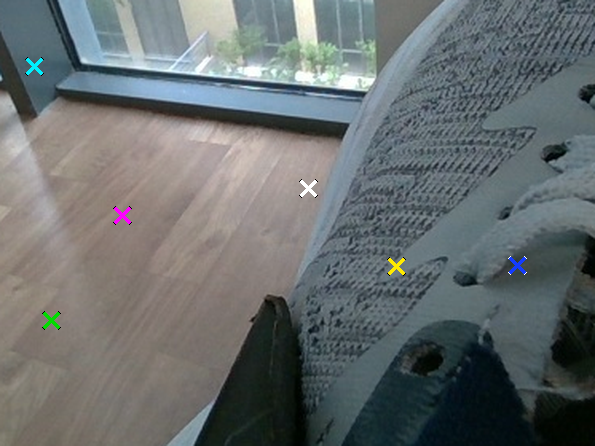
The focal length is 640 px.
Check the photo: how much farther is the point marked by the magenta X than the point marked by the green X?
Approx. 16.3 cm.
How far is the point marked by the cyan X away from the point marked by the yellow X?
Approx. 146.6 cm.
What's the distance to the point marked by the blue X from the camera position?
Approx. 7.6 cm.
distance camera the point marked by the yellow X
Approx. 8.5 cm.
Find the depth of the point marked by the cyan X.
Approx. 136.9 cm.
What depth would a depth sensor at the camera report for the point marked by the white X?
Approx. 108.5 cm.
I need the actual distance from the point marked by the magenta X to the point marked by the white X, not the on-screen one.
Approx. 32.7 cm.
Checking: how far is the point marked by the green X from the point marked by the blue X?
Approx. 94.8 cm.
